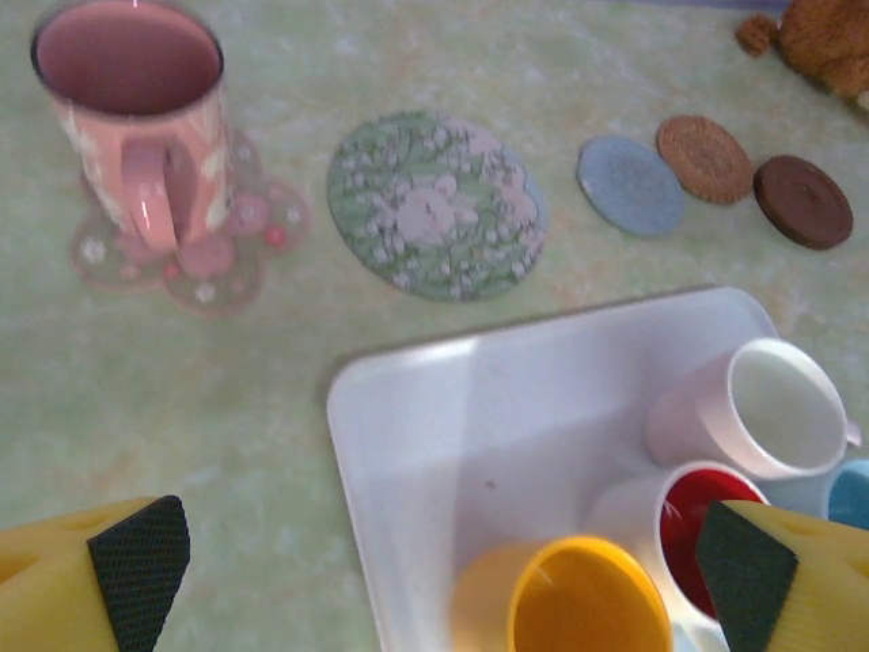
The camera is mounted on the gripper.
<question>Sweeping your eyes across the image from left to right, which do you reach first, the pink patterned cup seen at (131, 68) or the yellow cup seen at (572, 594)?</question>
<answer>the pink patterned cup</answer>
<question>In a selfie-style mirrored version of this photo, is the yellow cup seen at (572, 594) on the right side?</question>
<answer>no</answer>
